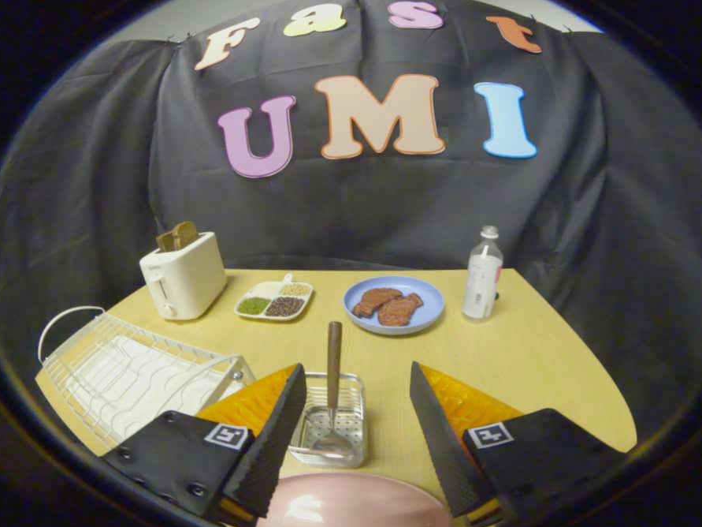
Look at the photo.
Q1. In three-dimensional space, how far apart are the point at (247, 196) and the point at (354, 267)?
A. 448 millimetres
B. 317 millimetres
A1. A.

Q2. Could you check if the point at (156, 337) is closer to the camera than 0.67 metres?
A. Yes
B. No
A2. A.

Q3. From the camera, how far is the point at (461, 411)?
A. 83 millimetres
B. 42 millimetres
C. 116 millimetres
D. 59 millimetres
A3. A.

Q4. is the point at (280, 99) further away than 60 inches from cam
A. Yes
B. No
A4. B.

